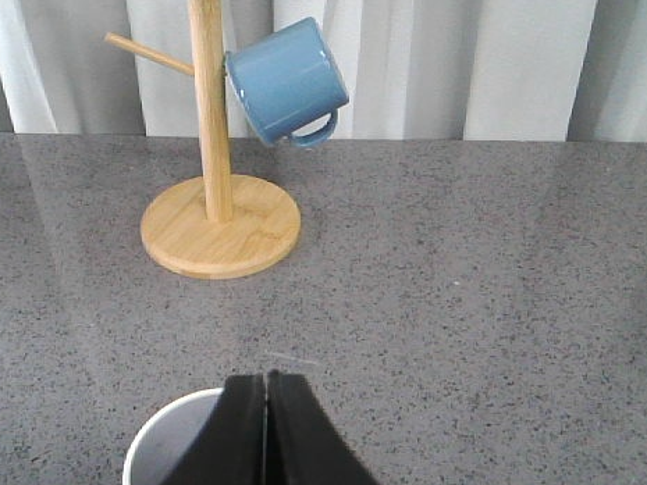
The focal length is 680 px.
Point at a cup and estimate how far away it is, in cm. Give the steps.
Pixel: (287, 84)
Opposite edges: (245, 110), (337, 69)
Apparent size = sqrt((337 - 245)**2 + (110 - 69)**2) = 101 px
Real size ~ 6.9 cm
Distance from the camera = focal length * real size / apparent size = 680 * 6.9 / 101 = 46.5 cm
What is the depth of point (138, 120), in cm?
71.2
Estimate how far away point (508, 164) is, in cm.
63.6
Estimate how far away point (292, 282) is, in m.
0.521
